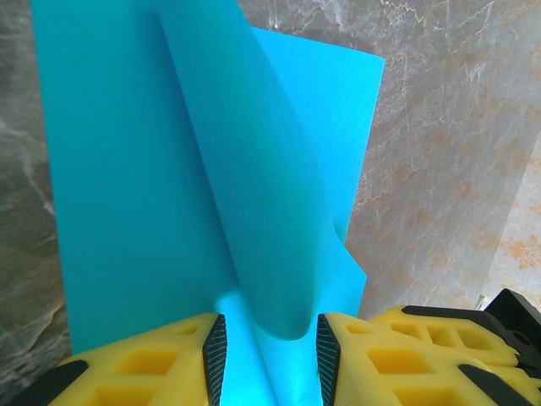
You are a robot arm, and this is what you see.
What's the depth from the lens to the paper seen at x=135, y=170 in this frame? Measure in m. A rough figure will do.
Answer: Around 0.06 m.
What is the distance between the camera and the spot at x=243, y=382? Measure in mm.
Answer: 108 mm.
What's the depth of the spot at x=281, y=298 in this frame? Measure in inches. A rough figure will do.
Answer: 4 in, roughly.
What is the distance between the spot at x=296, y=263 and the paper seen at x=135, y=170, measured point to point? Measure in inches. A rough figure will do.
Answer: Roughly 2 in.
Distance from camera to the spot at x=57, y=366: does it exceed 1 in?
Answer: Yes
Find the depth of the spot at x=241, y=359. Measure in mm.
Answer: It's about 104 mm away.
